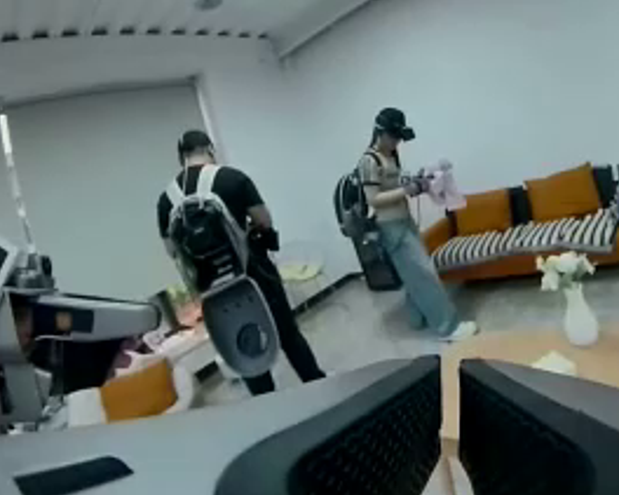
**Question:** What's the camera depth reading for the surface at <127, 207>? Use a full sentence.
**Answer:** The photo places the surface at <127, 207> at a depth of 3.10 meters.

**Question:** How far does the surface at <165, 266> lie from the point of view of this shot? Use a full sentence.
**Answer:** The estimated depth of the surface at <165, 266> from the camera is 3.27 meters.

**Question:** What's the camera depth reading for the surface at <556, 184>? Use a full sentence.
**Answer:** The depth of the surface at <556, 184> is 2.08 meters.

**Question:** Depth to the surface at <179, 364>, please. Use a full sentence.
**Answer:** Relative to the camera, the surface at <179, 364> sits at a depth of 2.74 meters.

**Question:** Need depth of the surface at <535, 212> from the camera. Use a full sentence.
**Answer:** From the lens, the surface at <535, 212> is about 2.23 meters away.

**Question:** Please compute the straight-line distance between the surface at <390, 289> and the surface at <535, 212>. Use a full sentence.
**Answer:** The distance of the surface at <390, 289> from the surface at <535, 212> is about 1.62 meters.

